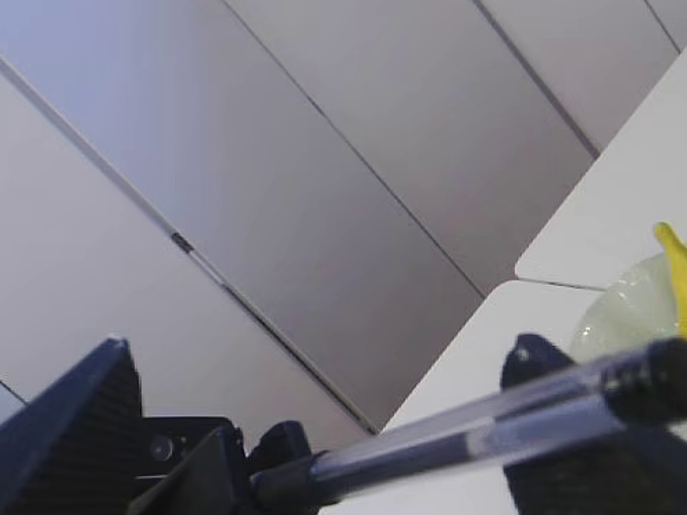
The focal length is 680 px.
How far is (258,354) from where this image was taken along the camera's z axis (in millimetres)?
1358

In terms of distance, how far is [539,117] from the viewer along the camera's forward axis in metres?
1.57

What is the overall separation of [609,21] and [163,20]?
0.84m

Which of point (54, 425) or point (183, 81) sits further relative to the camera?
point (183, 81)

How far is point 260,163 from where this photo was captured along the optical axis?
1.34 metres

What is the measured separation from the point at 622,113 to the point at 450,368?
881 mm

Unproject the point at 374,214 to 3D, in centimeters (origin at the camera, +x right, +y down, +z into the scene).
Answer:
(6.6, -9.3, 147.4)

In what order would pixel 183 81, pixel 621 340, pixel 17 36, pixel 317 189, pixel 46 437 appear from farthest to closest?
1. pixel 317 189
2. pixel 183 81
3. pixel 17 36
4. pixel 621 340
5. pixel 46 437

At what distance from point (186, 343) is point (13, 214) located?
0.39m

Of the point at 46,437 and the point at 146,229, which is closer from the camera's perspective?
the point at 46,437

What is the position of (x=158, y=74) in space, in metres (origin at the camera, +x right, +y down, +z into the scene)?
(-0.345, -0.342, 1.247)

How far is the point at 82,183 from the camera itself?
3.941ft

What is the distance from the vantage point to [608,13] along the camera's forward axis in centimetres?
127.6

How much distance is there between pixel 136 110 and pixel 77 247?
0.891 ft

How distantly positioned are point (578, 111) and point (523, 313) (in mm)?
874

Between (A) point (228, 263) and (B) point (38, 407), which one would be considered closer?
(B) point (38, 407)

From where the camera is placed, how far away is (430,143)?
1500 mm

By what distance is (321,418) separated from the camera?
1.43 m

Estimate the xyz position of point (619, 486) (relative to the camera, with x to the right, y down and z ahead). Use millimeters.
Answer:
(31, 26, 80)

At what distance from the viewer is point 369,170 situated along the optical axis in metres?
1.47

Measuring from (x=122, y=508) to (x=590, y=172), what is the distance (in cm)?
95.6

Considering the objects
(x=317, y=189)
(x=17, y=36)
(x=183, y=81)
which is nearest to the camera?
(x=17, y=36)

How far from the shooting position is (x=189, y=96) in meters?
1.27
